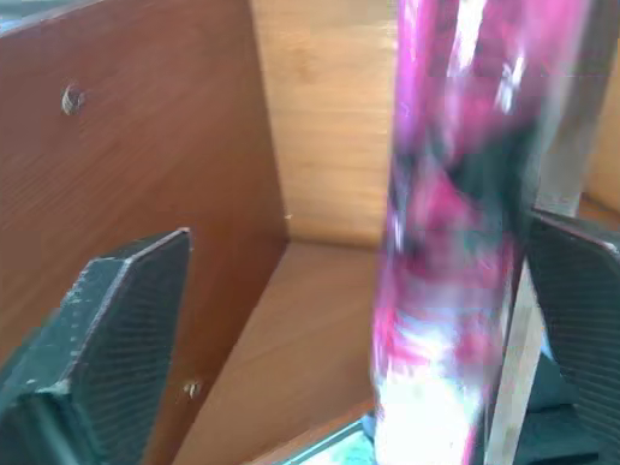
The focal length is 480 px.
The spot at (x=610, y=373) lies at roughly 7.3 cm from the camera.
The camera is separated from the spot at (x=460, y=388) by 10.7 cm.
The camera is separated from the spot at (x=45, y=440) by 6.1 cm.
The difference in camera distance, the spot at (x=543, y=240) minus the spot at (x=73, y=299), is 2.2 cm.
